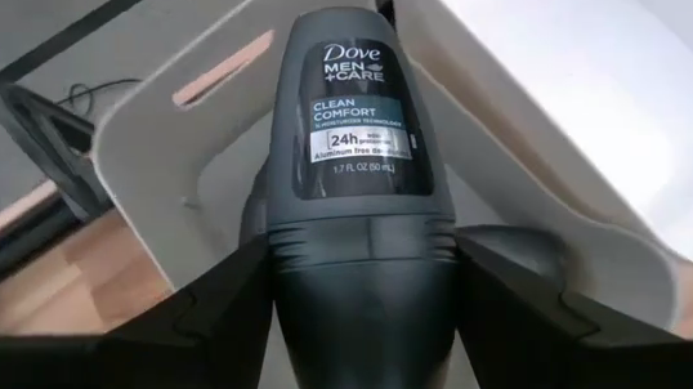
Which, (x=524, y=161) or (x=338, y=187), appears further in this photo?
(x=524, y=161)

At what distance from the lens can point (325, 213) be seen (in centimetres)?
8.9

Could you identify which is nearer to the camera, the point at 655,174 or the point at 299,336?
the point at 299,336

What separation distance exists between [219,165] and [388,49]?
15.8 centimetres

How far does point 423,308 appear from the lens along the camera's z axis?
0.09m

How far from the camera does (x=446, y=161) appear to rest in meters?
0.23

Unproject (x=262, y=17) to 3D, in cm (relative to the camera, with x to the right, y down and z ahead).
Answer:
(-3.7, -7.7, 17.7)

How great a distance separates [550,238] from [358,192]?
13.8cm

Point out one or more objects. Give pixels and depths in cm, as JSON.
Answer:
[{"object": "dark deodorant", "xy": [357, 170], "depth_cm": 9.1}, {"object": "grey bin", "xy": [166, 143], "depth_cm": 19.3}]

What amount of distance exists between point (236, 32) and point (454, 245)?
0.13m

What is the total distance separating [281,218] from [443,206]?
37mm

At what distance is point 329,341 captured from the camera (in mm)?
86

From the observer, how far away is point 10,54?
1.22 meters

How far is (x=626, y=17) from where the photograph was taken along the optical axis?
241mm

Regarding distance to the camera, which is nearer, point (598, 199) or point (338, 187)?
point (338, 187)

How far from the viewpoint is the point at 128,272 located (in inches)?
9.19

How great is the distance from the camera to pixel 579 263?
185mm

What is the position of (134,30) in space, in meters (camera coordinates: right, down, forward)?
(-0.646, -0.500, 1.217)
